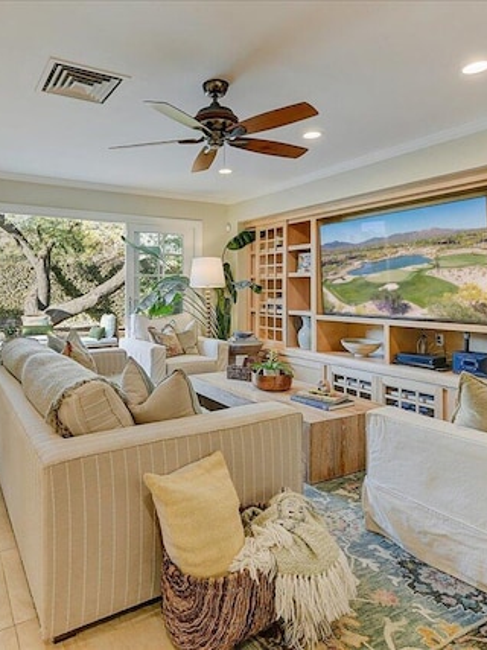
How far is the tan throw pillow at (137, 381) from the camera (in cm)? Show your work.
Opposite edges: (127, 358), (145, 401)
Actual span ~ 21.3 cm
Span in the image = sqrt((145 - 127)**2 + (401 - 358)**2) = 47 px
Focal length ~ 450 px
Depth = focal length * actual span / span in the image = 450 * 21.3 / 47 = 203.9 cm
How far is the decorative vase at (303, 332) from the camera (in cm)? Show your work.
Opposite edges: (304, 315), (304, 349)
Actual span ~ 40.3 cm
Span in the image = 349 - 315 = 34 px
Depth = focal length * actual span / span in the image = 450 * 40.3 / 34 = 533.4 cm
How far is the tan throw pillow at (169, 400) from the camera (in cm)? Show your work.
Opposite edges: (131, 413), (193, 389)
Actual span ~ 28.4 cm
Span in the image = sqrt((193 - 131)**2 + (413 - 389)**2) = 66 px
Depth = focal length * actual span / span in the image = 450 * 28.4 / 66 = 193.6 cm
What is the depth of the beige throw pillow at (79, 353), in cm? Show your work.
Opposite edges: (69, 331), (94, 372)
Actual span ~ 31.8 cm
Span in the image = sqrt((94 - 69)**2 + (372 - 331)**2) = 48 px
Depth = focal length * actual span / span in the image = 450 * 31.8 / 48 = 298.1 cm
